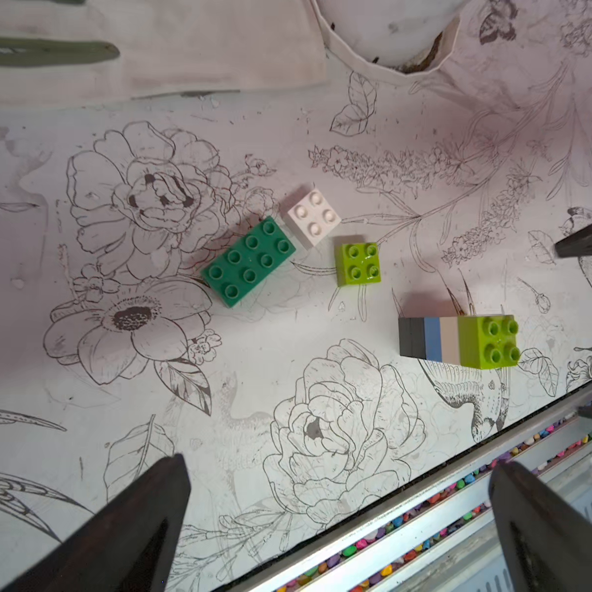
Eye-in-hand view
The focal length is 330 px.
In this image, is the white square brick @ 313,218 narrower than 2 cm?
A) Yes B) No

B)

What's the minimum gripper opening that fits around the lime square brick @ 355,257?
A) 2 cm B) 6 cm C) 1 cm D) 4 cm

D)

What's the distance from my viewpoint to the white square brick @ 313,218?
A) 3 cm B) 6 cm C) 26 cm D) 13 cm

C)

